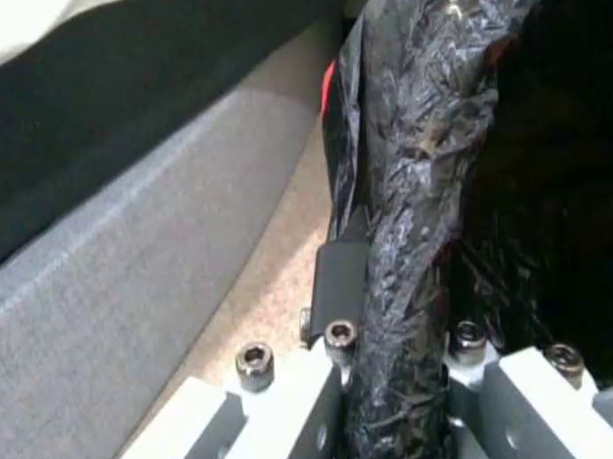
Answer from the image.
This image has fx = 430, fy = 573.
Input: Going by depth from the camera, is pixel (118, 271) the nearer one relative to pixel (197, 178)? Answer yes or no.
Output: yes
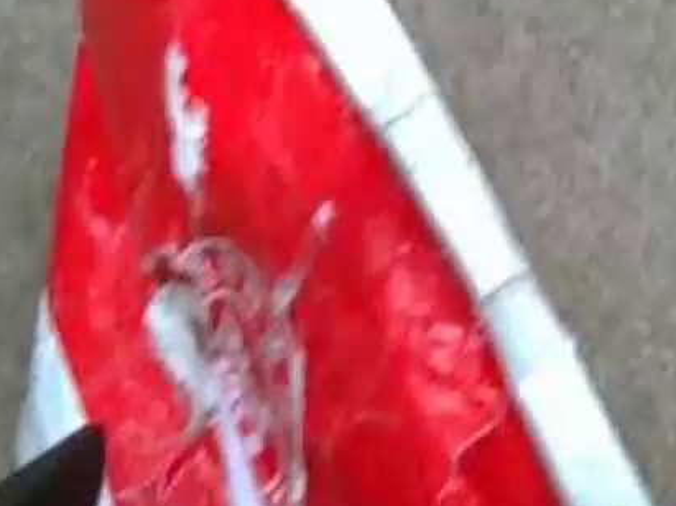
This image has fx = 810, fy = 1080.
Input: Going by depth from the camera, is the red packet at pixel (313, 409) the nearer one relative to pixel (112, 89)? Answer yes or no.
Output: yes
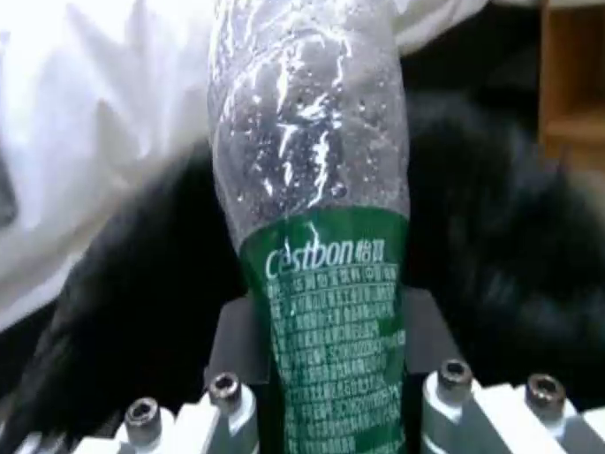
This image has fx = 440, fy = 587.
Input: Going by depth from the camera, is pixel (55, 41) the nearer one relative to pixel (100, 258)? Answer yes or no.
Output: no
